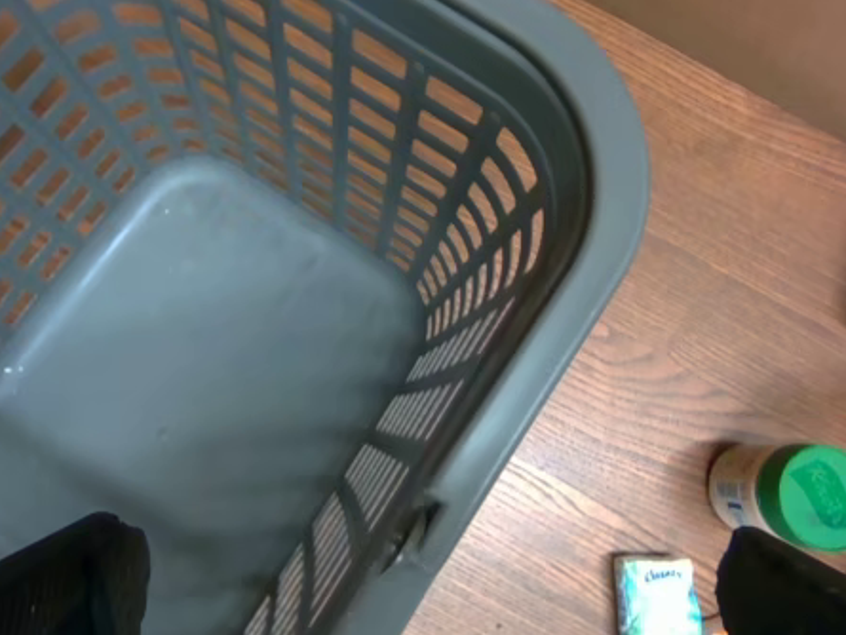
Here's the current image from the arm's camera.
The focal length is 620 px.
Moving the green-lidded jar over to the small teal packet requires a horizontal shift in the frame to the left.
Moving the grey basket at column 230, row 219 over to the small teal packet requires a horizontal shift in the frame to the right.
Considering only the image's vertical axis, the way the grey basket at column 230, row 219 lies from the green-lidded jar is up.
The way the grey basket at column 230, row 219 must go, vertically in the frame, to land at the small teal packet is down.
